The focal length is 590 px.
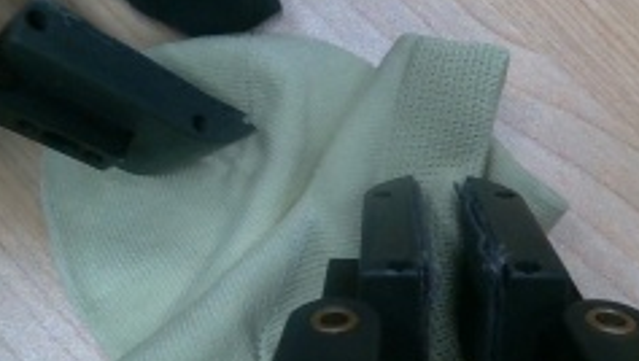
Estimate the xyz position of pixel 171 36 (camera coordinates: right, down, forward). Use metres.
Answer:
(-0.033, -0.032, 0.136)

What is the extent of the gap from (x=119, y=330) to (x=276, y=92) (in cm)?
5.2

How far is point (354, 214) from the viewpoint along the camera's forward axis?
0.322ft

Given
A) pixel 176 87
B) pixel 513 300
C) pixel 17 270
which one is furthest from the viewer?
pixel 17 270

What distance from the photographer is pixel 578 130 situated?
0.122 metres

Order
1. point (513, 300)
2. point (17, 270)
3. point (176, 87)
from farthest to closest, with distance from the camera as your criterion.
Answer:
point (17, 270) → point (176, 87) → point (513, 300)

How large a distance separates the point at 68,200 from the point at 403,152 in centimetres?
6.9

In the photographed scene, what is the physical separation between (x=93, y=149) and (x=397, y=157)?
5.0 cm

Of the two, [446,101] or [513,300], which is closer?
[513,300]

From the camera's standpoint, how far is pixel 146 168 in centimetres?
9.8

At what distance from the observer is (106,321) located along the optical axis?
0.113m

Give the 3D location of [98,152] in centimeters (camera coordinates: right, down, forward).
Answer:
(-3.6, -0.5, 10.1)

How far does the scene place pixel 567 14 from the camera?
13.3cm

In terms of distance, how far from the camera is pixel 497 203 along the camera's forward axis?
86 millimetres

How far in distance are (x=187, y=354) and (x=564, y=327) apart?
0.056 m

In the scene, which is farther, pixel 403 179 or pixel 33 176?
pixel 33 176

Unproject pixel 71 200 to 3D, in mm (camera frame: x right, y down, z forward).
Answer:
(-49, 4, 122)

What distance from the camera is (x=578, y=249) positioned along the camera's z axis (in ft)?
0.370

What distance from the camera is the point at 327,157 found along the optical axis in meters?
0.102

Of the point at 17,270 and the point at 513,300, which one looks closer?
the point at 513,300

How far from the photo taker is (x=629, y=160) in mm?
119

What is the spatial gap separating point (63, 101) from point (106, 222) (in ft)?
0.096

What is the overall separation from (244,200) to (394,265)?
0.049m
